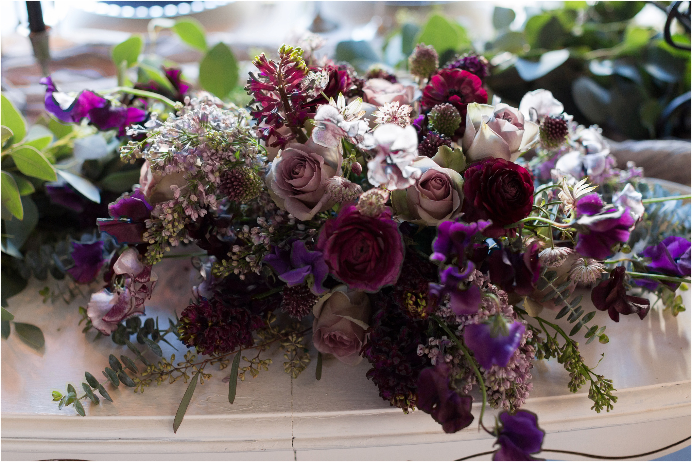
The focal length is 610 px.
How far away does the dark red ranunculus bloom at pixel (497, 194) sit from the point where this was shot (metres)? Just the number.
0.399
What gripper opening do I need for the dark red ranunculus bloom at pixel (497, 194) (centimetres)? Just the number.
5.2
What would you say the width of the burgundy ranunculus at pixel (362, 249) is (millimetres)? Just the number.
57
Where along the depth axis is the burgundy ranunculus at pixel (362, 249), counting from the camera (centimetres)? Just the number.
39.7
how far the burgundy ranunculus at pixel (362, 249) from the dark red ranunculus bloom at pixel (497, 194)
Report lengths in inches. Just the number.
3.7
